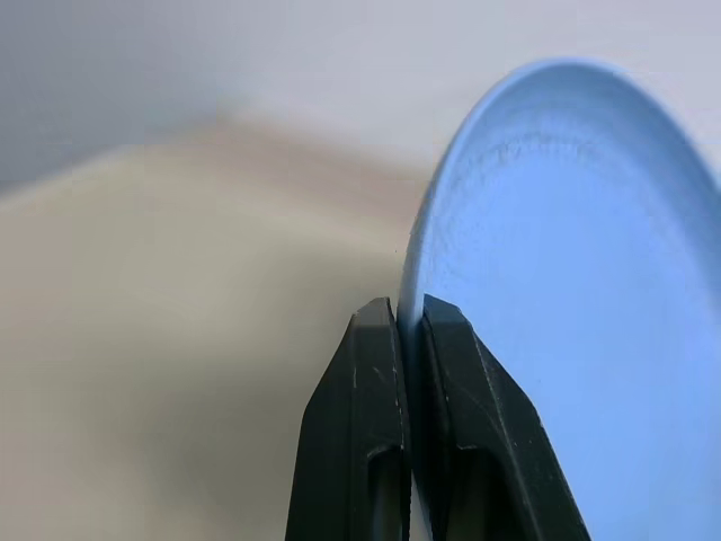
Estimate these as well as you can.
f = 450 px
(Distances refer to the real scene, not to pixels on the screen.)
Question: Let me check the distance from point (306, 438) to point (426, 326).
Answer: ~29 mm

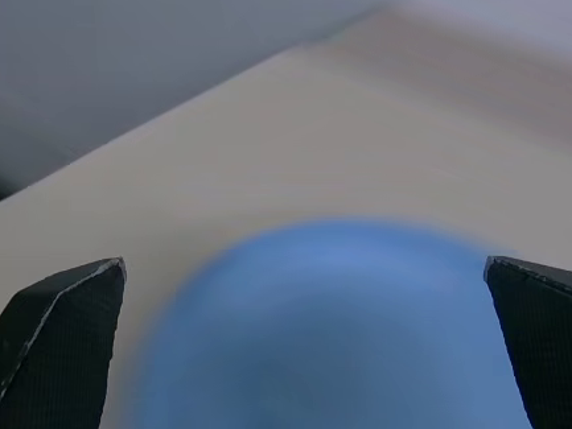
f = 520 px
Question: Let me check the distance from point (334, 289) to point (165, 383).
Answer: ~82 mm

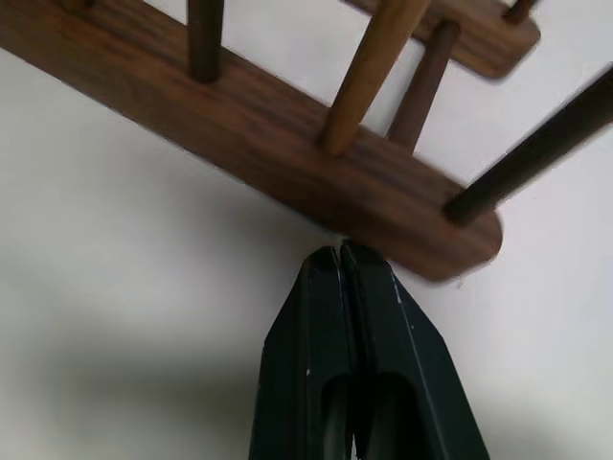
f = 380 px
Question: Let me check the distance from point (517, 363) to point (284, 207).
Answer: ~74 mm

